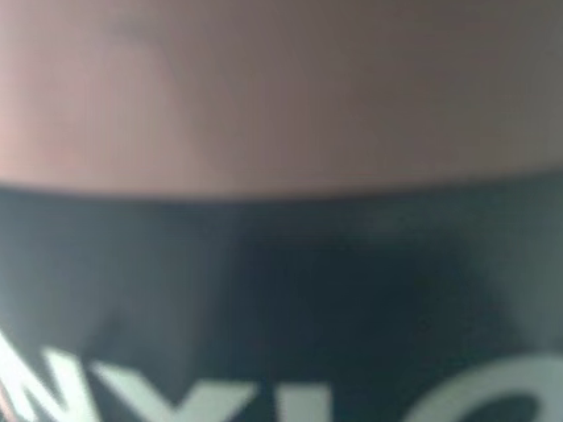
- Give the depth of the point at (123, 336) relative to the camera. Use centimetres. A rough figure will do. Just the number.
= 6
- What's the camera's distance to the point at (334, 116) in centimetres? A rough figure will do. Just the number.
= 5
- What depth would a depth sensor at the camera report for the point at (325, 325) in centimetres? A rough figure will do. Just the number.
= 6
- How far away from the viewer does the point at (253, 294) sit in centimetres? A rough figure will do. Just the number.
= 6
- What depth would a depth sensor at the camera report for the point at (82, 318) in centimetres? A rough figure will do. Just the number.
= 6
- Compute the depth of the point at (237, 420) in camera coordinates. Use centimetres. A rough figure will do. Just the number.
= 6
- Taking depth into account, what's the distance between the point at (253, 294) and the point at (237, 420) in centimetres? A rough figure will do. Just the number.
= 2
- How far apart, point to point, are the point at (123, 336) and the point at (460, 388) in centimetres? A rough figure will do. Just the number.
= 4
